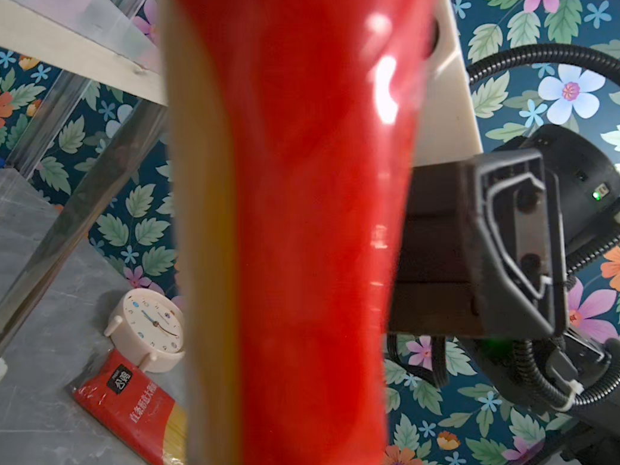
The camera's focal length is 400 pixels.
> Estimate the distance from the camera to the spot at pixel [96, 262].
A: 39.9 cm B: 64.1 cm C: 165.6 cm D: 103.0 cm
B
> Work out how far the spot at pixel [33, 375] is from the camera's viewpoint.
A: 77.5 cm B: 41.9 cm C: 22.7 cm D: 12.3 cm
B
> Length of the straight line joining the spot at pixel [96, 262] and the spot at pixel [47, 265]?
A: 64.7 cm B: 39.4 cm
B
> distance camera the spot at pixel [128, 301]
A: 32.2 cm B: 100.6 cm C: 56.9 cm D: 18.2 cm
C
> camera to the spot at pixel [166, 442] longer than camera to the spot at pixel [47, 265]?
A: Yes B: No
A
> From this vantage point, how far off is the spot at pixel [61, 241]?
A: 51.2 cm B: 27.6 cm
B
